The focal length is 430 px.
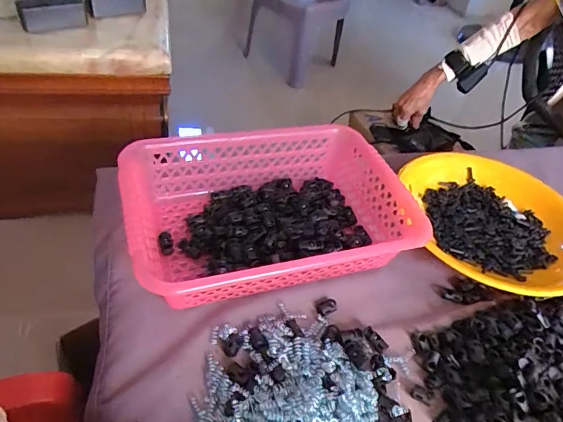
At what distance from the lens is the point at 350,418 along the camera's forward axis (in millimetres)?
354

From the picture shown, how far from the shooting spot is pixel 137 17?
89.9cm

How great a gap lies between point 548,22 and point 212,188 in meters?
0.85

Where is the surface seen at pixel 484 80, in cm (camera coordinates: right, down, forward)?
(46.8, -30.3, 101.6)

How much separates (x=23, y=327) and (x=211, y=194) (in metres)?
1.19

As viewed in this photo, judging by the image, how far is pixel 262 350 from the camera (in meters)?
0.40

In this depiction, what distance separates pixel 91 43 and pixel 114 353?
646 millimetres

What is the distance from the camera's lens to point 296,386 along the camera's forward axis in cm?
37.1

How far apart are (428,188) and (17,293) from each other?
1.28m

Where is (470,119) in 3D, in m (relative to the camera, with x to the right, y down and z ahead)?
(0.450, -0.219, 1.049)

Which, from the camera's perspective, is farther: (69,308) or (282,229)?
(69,308)

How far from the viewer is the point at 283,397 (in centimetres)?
36.3

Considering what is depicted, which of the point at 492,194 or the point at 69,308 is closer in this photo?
the point at 492,194

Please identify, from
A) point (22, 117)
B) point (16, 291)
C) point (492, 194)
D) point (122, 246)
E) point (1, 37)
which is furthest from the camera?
point (16, 291)

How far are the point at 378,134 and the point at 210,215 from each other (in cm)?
79.3

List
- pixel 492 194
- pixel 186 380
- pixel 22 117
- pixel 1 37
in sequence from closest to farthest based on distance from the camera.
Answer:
pixel 186 380 → pixel 492 194 → pixel 1 37 → pixel 22 117

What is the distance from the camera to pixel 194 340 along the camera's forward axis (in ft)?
1.32

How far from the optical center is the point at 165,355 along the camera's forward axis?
0.39 m

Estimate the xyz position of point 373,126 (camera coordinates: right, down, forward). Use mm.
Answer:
(254, -233, 1200)

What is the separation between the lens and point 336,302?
46.4 centimetres

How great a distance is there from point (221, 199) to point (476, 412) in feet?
1.13

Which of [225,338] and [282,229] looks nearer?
[225,338]

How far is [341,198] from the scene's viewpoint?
1.884ft
